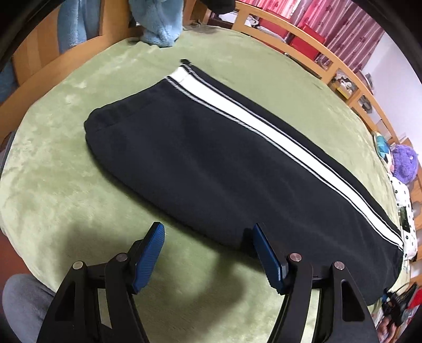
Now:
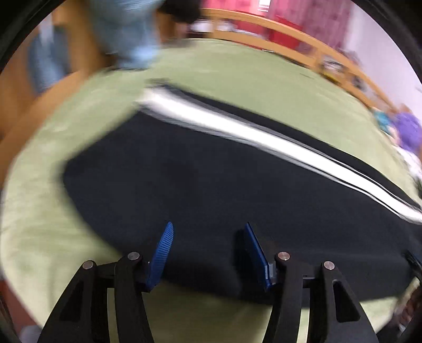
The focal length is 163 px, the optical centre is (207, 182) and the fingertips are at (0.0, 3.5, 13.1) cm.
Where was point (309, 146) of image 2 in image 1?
[306, 148]
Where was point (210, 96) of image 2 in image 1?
[225, 84]
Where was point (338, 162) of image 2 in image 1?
[329, 168]
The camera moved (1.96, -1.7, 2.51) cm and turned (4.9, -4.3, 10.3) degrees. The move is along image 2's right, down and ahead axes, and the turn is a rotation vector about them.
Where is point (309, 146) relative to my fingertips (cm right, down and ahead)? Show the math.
Same point in image 1: (306, 148)
Lens distortion: too large to triangulate
Depth ≈ 20.6 cm
Right of the camera ≈ 15.3 cm
Down from the camera ≈ -5.4 cm
From the fingertips = (right, down, depth) - fingertips = (15.3, -5.4, 20.6) - (0.0, 3.5, 13.1) = (15.3, -8.9, 7.5) cm
Between the fingers? no
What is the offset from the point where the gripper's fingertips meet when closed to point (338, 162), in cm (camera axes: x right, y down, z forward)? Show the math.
Same point in image 1: (329, 168)
Lens distortion: too large to triangulate
Depth ≈ 19.8 cm
Right of the camera ≈ 21.2 cm
Down from the camera ≈ -3.3 cm
From the fingertips = (right, down, depth) - fingertips = (21.2, -3.3, 19.8) - (0.0, 3.5, 13.1) = (21.2, -6.8, 6.7) cm
Between the fingers? no
